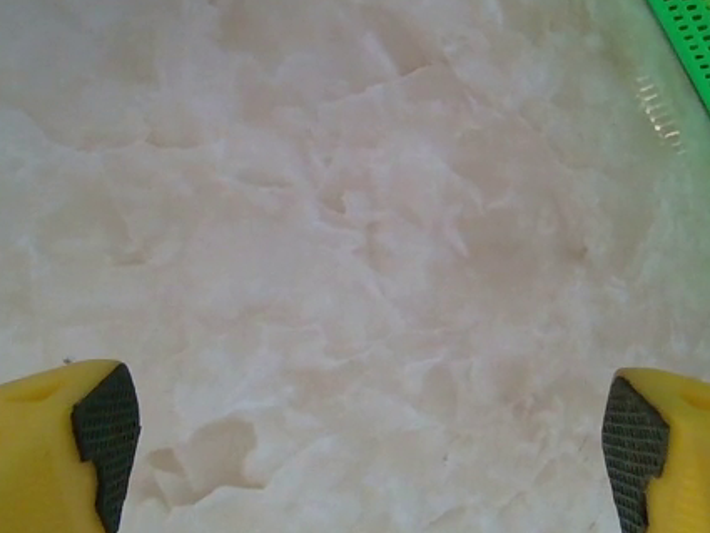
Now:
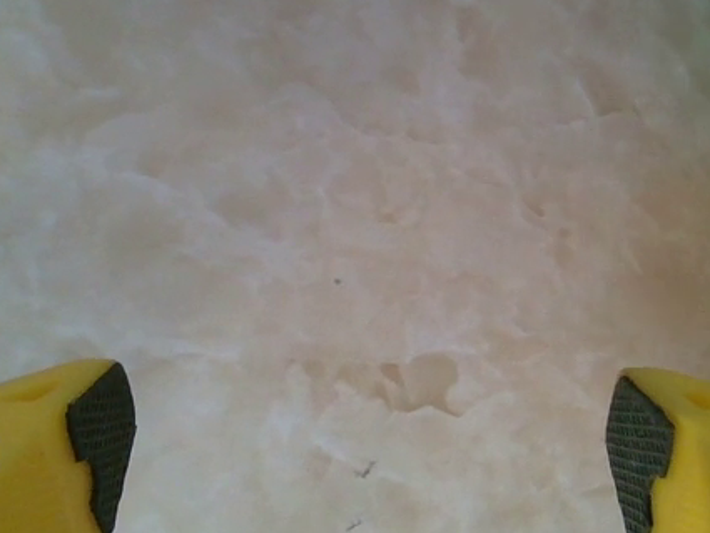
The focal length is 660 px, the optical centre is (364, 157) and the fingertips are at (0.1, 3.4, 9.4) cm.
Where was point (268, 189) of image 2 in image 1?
out of view
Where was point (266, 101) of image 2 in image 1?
out of view
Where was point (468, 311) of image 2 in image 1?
[260, 353]
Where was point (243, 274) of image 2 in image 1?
out of view
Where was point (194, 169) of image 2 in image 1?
out of view
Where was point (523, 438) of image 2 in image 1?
[349, 487]
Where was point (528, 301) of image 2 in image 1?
[338, 320]
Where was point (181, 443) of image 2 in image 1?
out of view
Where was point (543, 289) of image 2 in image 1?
[355, 301]
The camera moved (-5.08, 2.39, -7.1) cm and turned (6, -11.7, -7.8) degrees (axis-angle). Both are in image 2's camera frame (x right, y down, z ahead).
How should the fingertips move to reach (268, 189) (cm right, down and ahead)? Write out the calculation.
Match in image 1: out of view, so can't triangulate
Estimated depth: about 29.3 cm
Right of the camera = (x - centre x) * depth / focal length = (268 - 364) * 29.3 / 660 = -4.3 cm
Down from the camera = (y - centre y) * depth / focal length = (189 - 157) * 29.3 / 660 = 1.4 cm
From the fingertips = (right, down, depth) - fingertips = (-4.3, 1.4, 29.3) - (0.1, 3.4, 9.4) = (-4.4, -2.0, 19.9) cm
If I closed now, would that point be between the fingertips? no
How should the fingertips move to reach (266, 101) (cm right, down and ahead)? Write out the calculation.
Match in image 1: out of view, so can't triangulate
Estimated depth: about 30.2 cm
Right of the camera = (x - centre x) * depth / focal length = (266 - 364) * 30.2 / 660 = -4.5 cm
Down from the camera = (y - centre y) * depth / focal length = (101 - 157) * 30.2 / 660 = -2.6 cm
From the fingertips = (right, down, depth) - fingertips = (-4.5, -2.6, 30.2) - (0.1, 3.4, 9.4) = (-4.6, -6.0, 20.8) cm
If I closed now, would that point be between the fingertips? no
